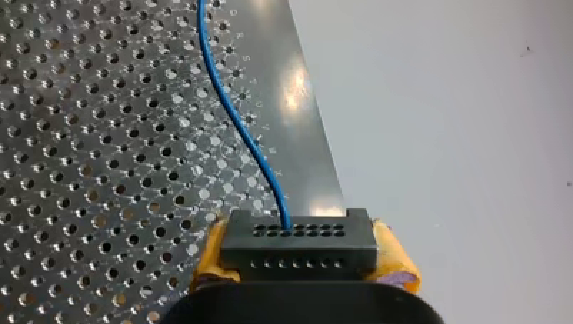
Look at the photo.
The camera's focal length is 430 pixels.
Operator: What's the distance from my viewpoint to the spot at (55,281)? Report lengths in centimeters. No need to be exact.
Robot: 31 centimeters
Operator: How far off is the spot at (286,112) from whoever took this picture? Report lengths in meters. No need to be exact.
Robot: 0.37 meters
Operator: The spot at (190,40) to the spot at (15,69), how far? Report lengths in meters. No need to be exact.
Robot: 0.13 meters
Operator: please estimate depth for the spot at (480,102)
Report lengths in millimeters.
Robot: 1101 millimeters
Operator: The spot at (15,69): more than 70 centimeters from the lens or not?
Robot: No
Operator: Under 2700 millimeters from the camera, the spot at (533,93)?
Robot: Yes
